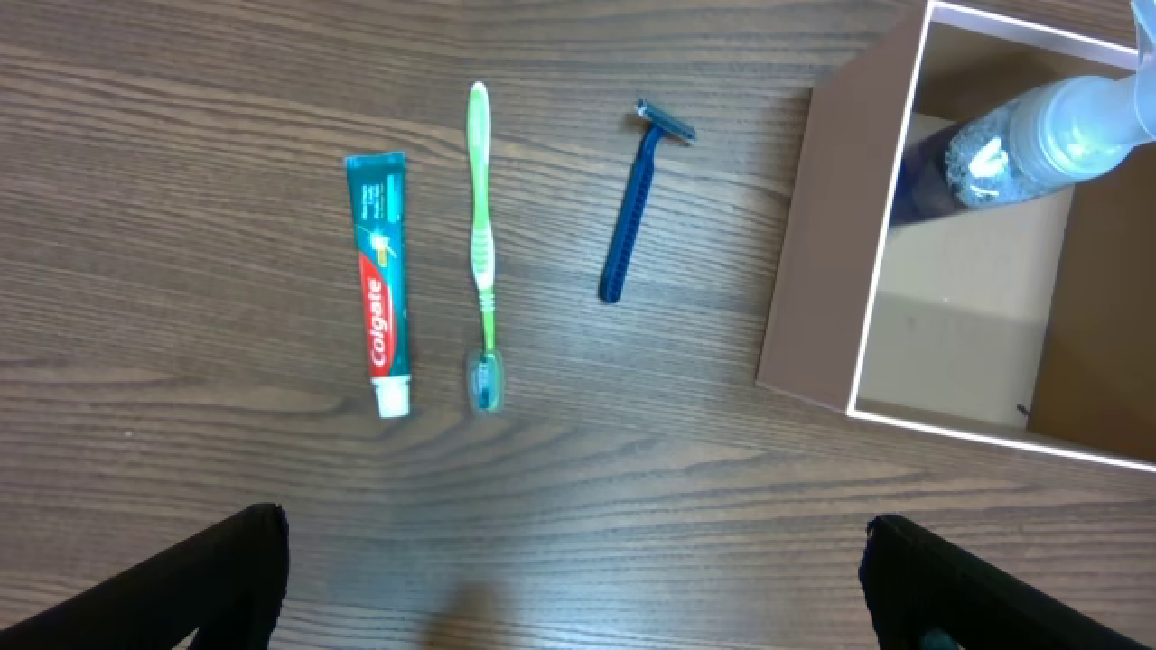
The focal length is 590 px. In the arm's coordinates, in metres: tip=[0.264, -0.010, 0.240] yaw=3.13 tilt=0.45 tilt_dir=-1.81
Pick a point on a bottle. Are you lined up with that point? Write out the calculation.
Bottle: at (1061, 134)
Where the gripper would land: (533, 375)
Gap right in the image ≈ 0.207 m
Gap up in the image ≈ 0.109 m
Image right, in the arm's axes = (cos(yaw), sin(yaw)) = (cos(3.13), sin(3.13)) = (-1.000, 0.012)
Image up, in the arm's axes = (-sin(yaw), cos(yaw)) = (-0.012, -1.000)
Move = gap right * image right + gap up * image up = 0.207 * (-1.000, 0.012) + 0.109 * (-0.012, -1.000) = (-0.208, -0.107) m
New position = tip + move = (0.264, -0.010) + (-0.208, -0.107) = (0.056, -0.117) m
Distance to move = sqrt((-0.208)^2 + (-0.107)^2) = 0.234 m
Lined up (within 0.02 m)? 0.234 >= 0.02, so no
